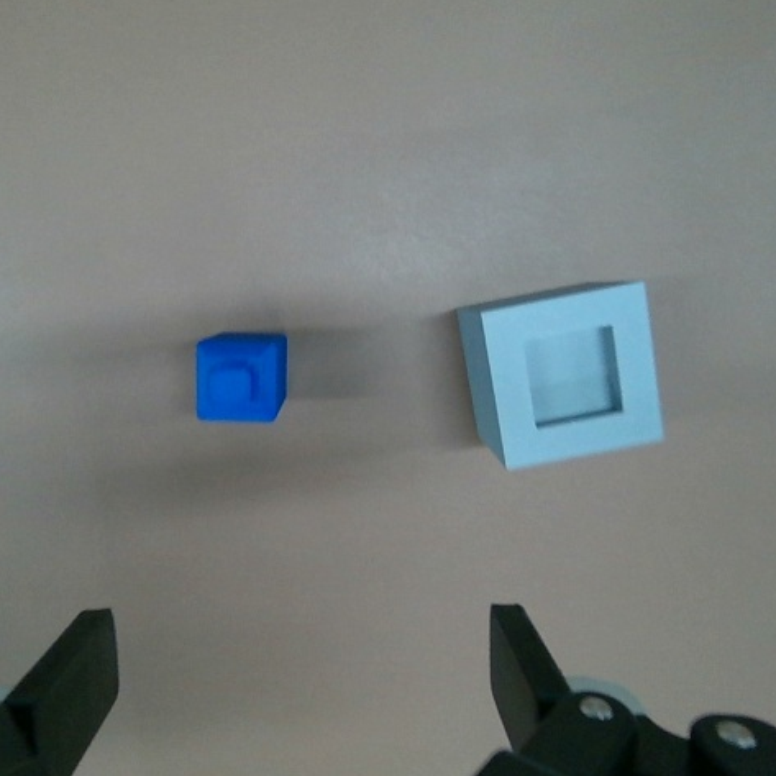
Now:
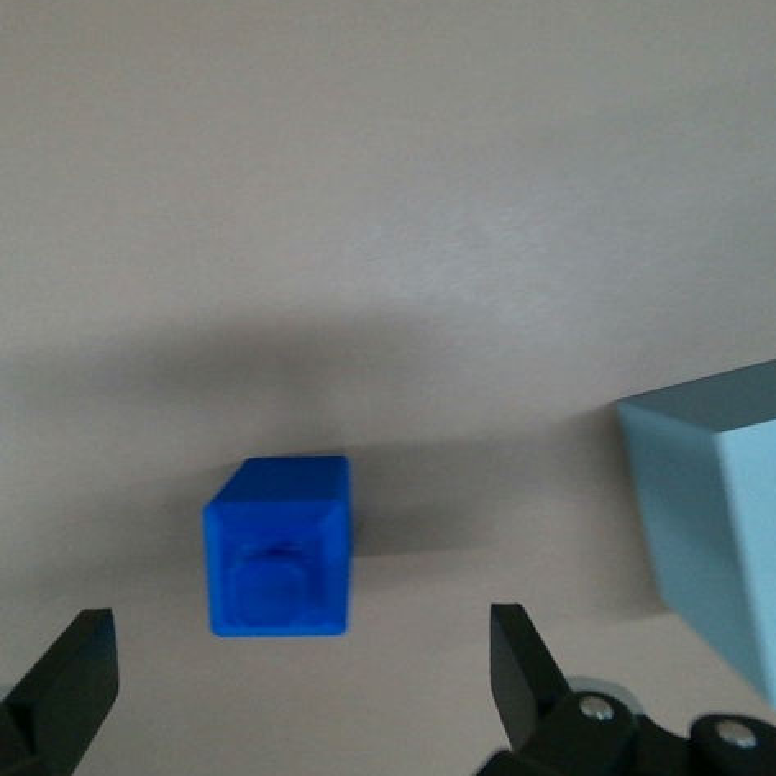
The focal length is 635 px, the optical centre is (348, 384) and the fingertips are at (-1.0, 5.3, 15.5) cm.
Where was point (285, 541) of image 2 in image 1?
[243, 362]
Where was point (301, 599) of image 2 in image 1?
[250, 396]
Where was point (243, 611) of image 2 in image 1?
[215, 403]
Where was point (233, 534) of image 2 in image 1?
[211, 358]
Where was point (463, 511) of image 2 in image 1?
[358, 374]
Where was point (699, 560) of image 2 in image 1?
[483, 395]
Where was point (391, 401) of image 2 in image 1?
[315, 301]
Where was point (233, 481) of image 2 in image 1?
[212, 338]
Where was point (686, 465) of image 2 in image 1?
[475, 337]
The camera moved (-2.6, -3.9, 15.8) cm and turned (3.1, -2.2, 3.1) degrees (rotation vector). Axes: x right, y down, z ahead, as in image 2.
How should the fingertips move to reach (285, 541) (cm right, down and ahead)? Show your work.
Same point in image 1: (243, 362)
Lens distortion: small
With the camera's turn undone = (243, 362) rotated by (-3.1, 2.2, -3.1) degrees = (268, 401)
Disparity in y = 401 - 541 = -140 px
Pixels from centre = 401 - 384 = 17 px
Depth = (focal length * move down - pixels from centre * move ahead) / disparity = (635 * (-3.9) - 17 * 15.8) / (-140) = (-2476.5 - 268.6) / (-140) = -2745.1 / (-140) = 19.6 cm
Right of the camera = (x - centre x) * depth / focal length = (285 - 348) * 19.6 / 635 = -1.9 cm
Down from the camera = (y - centre y) * depth / focal length = (541 - 384) * 19.6 / 635 = 4.8 cm
Offset = (right, down, depth) - fingertips = (-1.9, 4.8, 19.6) - (-1.0, 5.3, 15.5) = (-0.9, -0.5, 4.1) cm
Between the fingers? no
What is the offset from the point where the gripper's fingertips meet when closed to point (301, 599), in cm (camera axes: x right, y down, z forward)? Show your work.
Same point in image 1: (250, 396)
Lens distortion: small
With the camera's turn undone = (250, 396) rotated by (-3.1, 2.2, -3.1) degrees = (276, 435)
Disparity in y = 435 - 599 = -164 px
Pixels from centre = 435 - 384 = 51 px
Depth = (focal length * move down - pixels from centre * move ahead) / disparity = (635 * (-3.9) - 51 * 15.8) / (-164) = (-2476.5 - 805.8) / (-164) = -3282.3 / (-164) = 20.0 cm
Right of the camera = (x - centre x) * depth / focal length = (301 - 348) * 20.0 / 635 = -1.5 cm
Down from the camera = (y - centre y) * depth / focal length = (599 - 384) * 20.0 / 635 = 6.8 cm
Offset = (right, down, depth) - fingertips = (-1.5, 6.8, 20.0) - (-1.0, 5.3, 15.5) = (-0.5, 1.5, 4.5) cm
Between the fingers? no
